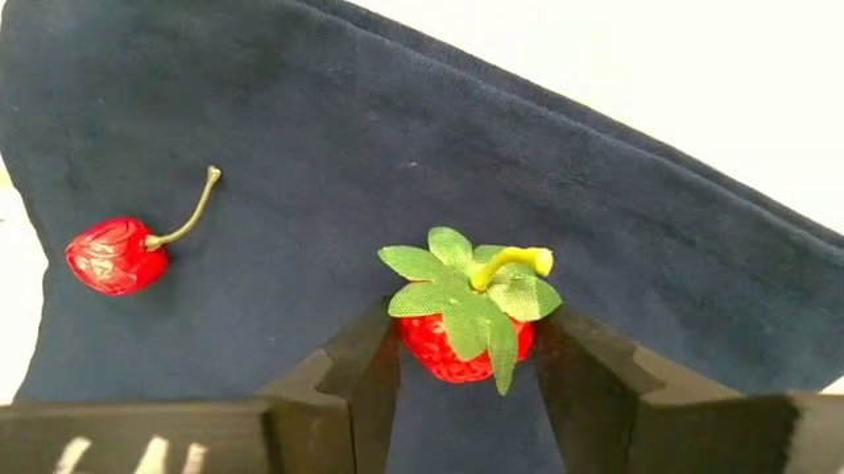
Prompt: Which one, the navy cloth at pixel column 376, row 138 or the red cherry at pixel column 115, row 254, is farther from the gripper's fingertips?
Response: red cherry

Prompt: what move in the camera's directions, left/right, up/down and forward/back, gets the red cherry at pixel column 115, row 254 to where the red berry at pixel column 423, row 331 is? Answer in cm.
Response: right: 8.9 / down: 1.6 / back: 2.7

